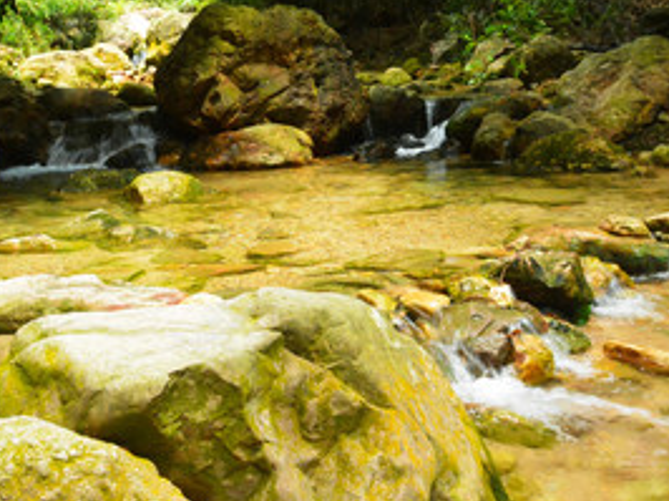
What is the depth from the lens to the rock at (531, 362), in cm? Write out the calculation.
Edge pixels: (533, 334), (533, 386)
True span parallel to the image plane: about 21.7 cm
Span in pixels = 386 - 334 = 52 px
Focal length: about 750 px
Depth = focal length * true span / span in pixels = 750 * 21.7 / 52 = 313.0 cm
